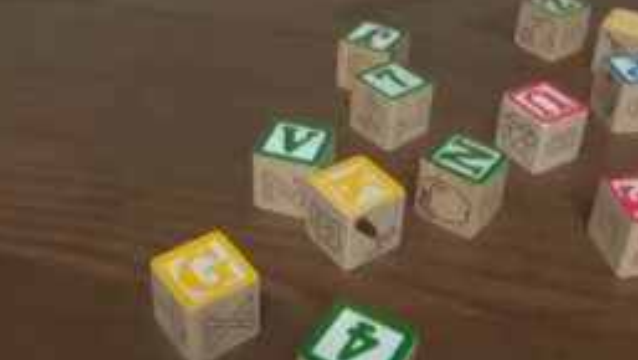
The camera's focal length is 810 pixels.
Report the depth value at pixel <309, 98>.
1) 44.3 cm
2) 27.8 cm
3) 70.6 cm
Answer:
1) 44.3 cm
Which is farther from the spot the photo was taken from, pixel <376, 217> or pixel <65, 45>?
1) pixel <65, 45>
2) pixel <376, 217>
Answer:
1) pixel <65, 45>
Of pixel <356, 234> and pixel <333, 324>, which sits deeper in the scene?
1) pixel <356, 234>
2) pixel <333, 324>
Answer:
1) pixel <356, 234>
Camera-to-pixel <299, 63> range?
1) 12.3 cm
2) 47.2 cm
3) 92.3 cm
4) 24.1 cm
Answer:
2) 47.2 cm
Distance of pixel <309, 98> relative to pixel <70, 162>?
1) 19.7 cm
2) 8.8 cm
3) 13.2 cm
4) 29.5 cm
Answer:
3) 13.2 cm
how far away is pixel <299, 63> from pixel <376, 217>
1) 16.7 cm
2) 6.0 cm
3) 10.0 cm
Answer:
1) 16.7 cm
Camera distance of pixel <70, 162>?
1) 20.0 cm
2) 39.0 cm
3) 10.3 cm
Answer:
2) 39.0 cm
